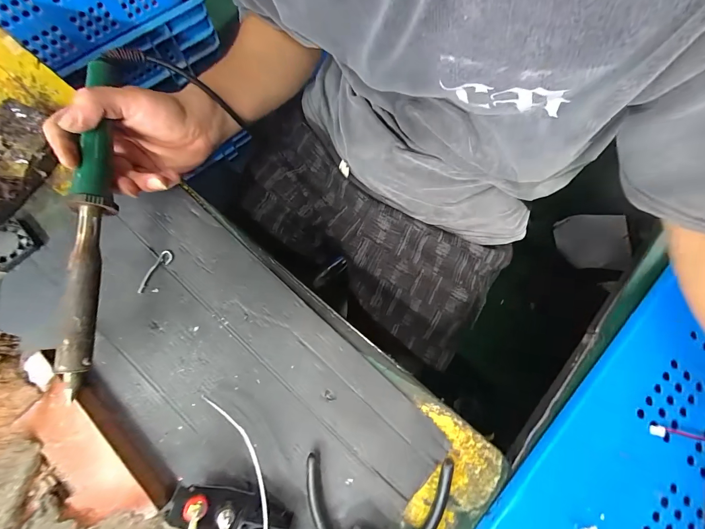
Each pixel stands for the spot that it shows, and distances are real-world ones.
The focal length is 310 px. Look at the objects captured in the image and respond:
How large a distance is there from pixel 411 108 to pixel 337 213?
0.544ft

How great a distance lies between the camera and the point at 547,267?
117.0 centimetres

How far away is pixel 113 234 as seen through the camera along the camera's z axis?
30.2cm

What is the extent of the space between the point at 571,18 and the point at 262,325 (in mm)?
295

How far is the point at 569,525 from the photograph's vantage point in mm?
265

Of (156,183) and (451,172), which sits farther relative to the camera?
(451,172)

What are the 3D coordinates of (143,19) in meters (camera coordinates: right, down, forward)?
(-0.346, -0.405, 0.518)

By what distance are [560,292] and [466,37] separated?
1.173 m

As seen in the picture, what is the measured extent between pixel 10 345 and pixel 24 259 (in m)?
0.100

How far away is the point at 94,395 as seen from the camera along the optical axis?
0.874 ft

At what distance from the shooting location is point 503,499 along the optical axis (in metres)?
0.271

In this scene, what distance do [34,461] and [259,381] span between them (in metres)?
0.180

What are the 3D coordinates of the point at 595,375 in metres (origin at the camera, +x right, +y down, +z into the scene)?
(0.230, 0.105, 0.297)

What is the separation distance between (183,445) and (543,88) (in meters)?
0.387

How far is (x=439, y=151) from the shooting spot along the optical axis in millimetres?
347

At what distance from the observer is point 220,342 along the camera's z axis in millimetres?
295

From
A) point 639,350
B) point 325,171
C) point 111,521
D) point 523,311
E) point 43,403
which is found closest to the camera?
point 111,521

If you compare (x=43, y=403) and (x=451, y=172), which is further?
(x=451, y=172)

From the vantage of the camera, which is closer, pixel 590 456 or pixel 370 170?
pixel 590 456

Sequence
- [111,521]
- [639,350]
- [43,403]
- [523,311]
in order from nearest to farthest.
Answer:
1. [111,521]
2. [43,403]
3. [639,350]
4. [523,311]

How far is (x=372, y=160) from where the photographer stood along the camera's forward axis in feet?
1.233

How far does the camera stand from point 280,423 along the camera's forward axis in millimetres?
283

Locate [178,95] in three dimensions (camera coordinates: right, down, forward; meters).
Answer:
(-0.159, -0.154, 0.285)
